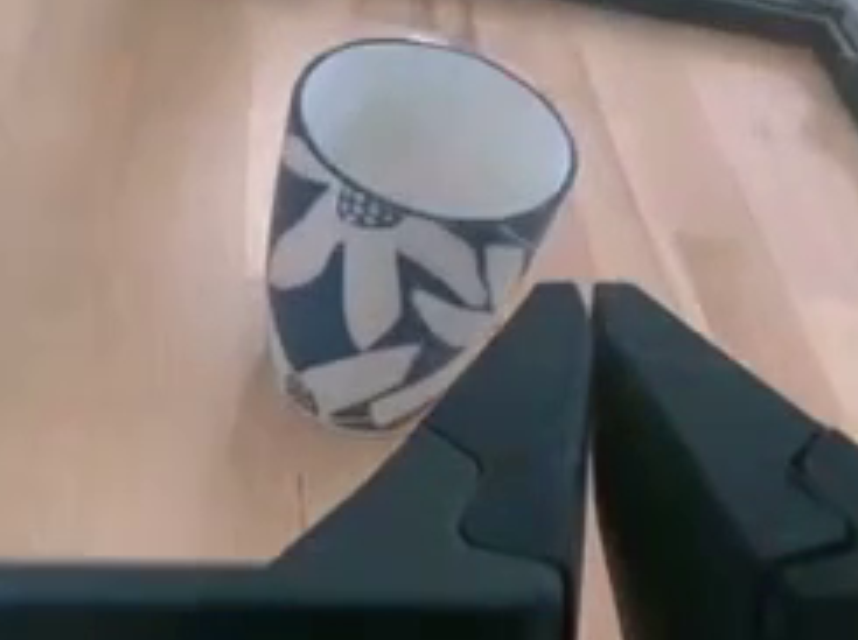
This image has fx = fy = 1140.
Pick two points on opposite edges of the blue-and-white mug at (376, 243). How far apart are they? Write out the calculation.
True span ≈ 12.6 cm
Edges: (294, 402), (475, 54)
Span in pixels = √((475 − 294)² + (402 − 54)²) = 392 px
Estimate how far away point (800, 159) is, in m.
0.593
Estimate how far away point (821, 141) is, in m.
0.617
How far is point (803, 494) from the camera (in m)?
0.067
